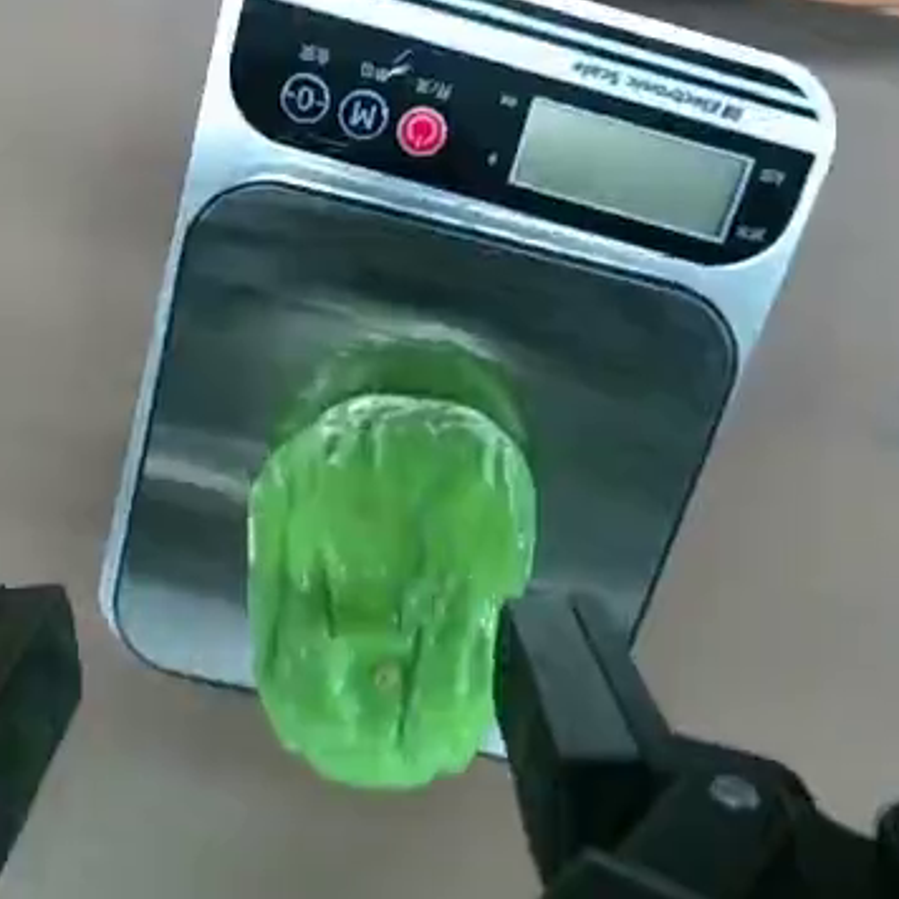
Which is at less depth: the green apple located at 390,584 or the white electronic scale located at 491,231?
The green apple

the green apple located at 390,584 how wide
About 2.3 inches

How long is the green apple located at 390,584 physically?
About 4.0 inches

